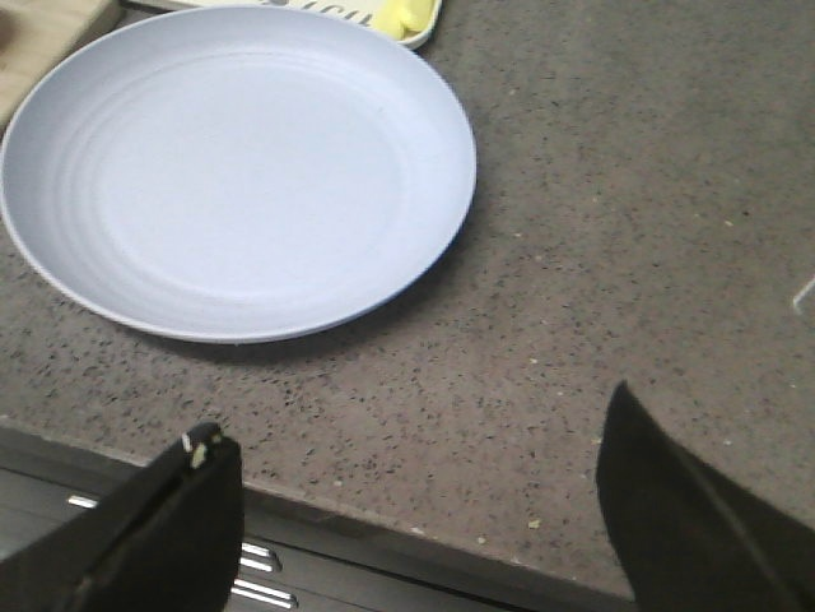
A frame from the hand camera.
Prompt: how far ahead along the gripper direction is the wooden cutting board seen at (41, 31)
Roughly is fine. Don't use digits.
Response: Thirty centimetres.

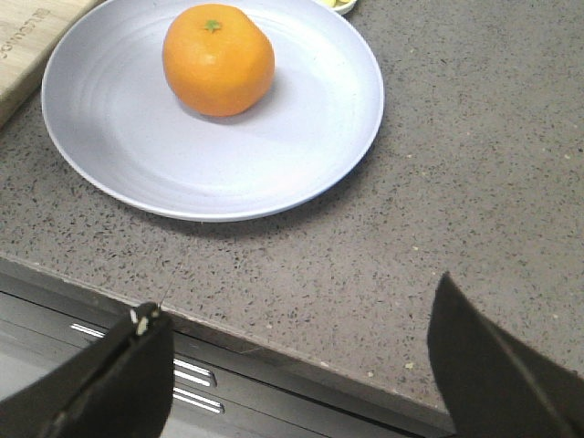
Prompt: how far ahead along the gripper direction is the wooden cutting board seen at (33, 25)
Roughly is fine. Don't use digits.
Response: Twenty-seven centimetres.

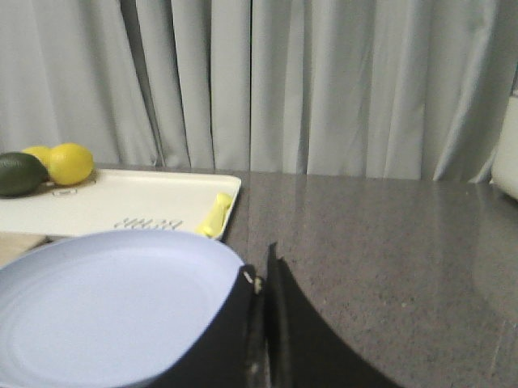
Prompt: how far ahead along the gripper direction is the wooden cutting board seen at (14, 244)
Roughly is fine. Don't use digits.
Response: Twenty-eight centimetres.

